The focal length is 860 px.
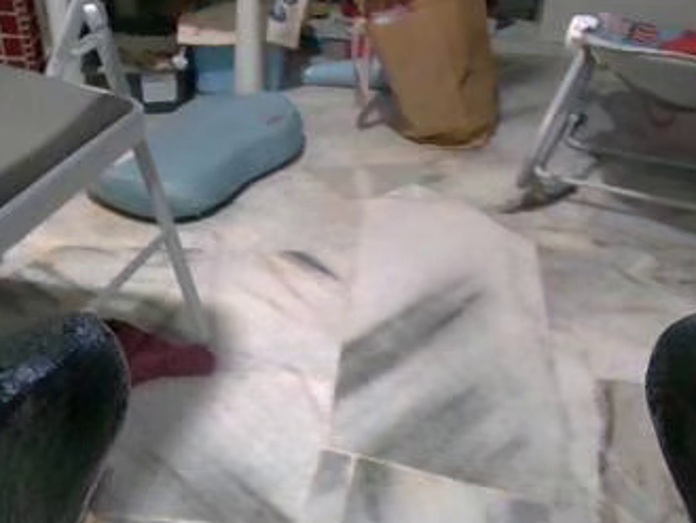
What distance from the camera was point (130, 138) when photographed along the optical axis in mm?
1032

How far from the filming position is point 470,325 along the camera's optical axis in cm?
135.1

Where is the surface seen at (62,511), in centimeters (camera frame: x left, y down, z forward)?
(2.8, 2.4, 8.1)

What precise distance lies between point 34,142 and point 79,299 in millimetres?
466

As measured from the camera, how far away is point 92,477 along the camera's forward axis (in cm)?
9.6

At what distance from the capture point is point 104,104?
1.032 m

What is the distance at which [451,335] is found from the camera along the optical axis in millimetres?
1323

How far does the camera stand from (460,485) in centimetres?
107.5

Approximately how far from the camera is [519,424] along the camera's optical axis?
3.854 ft

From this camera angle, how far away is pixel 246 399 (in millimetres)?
1181

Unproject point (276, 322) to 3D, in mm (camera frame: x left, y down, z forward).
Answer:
(114, 97, 1327)

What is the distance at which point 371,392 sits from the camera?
1.208 m

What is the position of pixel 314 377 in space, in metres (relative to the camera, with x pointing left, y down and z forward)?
(0.050, 0.169, 1.226)
